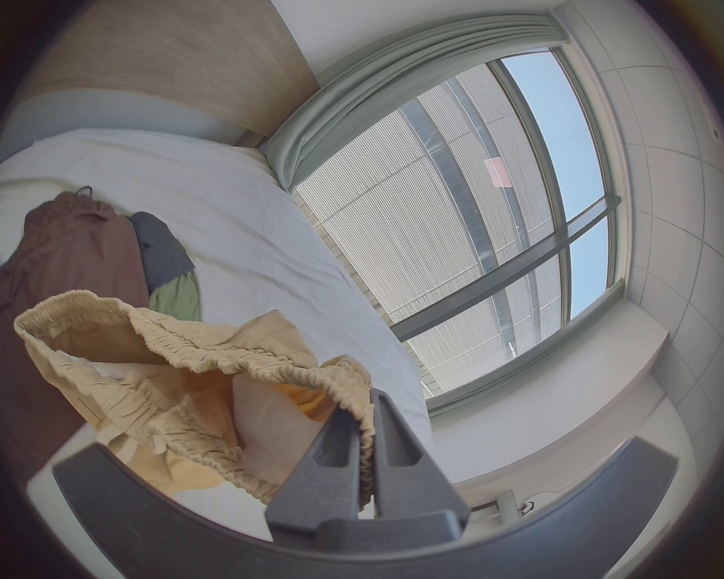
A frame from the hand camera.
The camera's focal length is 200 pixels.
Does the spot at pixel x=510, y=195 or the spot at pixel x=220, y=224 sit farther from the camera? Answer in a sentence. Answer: The spot at pixel x=510, y=195 is the farther one.
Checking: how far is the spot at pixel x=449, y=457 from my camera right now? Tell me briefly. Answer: Roughly 1.380 metres.
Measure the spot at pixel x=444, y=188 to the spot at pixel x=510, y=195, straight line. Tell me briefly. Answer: 0.530 metres
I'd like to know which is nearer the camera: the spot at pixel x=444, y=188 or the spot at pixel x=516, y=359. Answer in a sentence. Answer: The spot at pixel x=444, y=188 is nearer.
